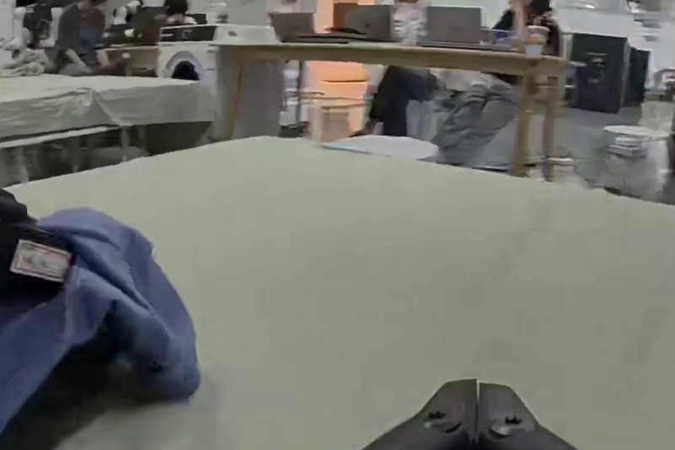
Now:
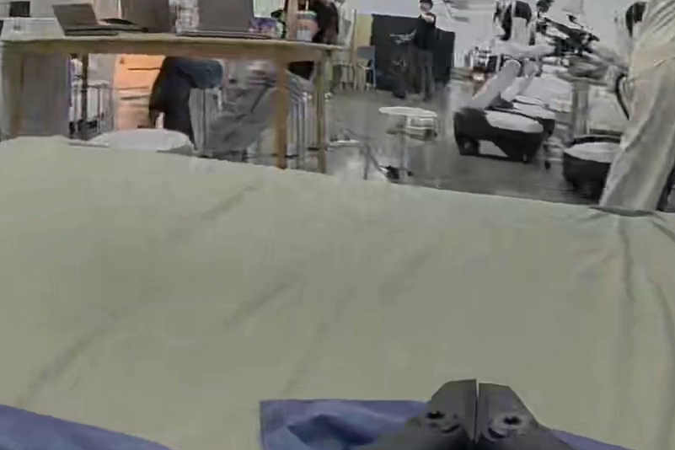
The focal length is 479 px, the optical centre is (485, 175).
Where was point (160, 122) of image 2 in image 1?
[378, 130]
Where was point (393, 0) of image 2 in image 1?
[585, 19]
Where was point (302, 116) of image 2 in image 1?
[525, 130]
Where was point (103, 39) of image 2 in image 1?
[327, 46]
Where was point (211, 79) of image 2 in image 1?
[427, 91]
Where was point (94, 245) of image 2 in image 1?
[408, 259]
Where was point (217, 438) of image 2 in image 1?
out of view
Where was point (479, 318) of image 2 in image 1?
out of view
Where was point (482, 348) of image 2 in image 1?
out of view
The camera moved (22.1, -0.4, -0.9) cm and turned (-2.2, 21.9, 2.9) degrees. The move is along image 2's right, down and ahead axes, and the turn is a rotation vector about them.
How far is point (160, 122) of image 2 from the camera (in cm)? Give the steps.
Match in image 1: (378, 130)
Lens distortion: too large to triangulate
Depth ≈ 229.7 cm
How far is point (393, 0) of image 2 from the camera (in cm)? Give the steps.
Match in image 1: (585, 19)
Lens distortion: too large to triangulate
Depth ≈ 818.8 cm
